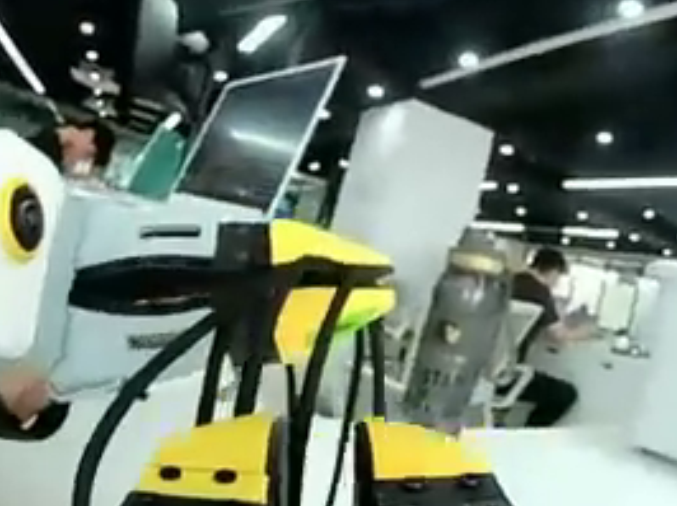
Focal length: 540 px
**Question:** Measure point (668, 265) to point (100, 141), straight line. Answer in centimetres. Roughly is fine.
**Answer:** Roughly 276 cm in a straight line.

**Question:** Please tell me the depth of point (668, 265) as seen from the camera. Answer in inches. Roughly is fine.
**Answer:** About 26 in.

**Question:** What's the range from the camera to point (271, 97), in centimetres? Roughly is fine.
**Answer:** Roughly 79 cm.

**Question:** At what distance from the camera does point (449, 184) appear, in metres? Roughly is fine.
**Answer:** 5.15 m from the camera.

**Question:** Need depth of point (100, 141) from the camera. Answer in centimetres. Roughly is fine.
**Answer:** Its depth is about 269 cm.

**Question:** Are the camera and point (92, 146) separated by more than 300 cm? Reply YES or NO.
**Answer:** NO.

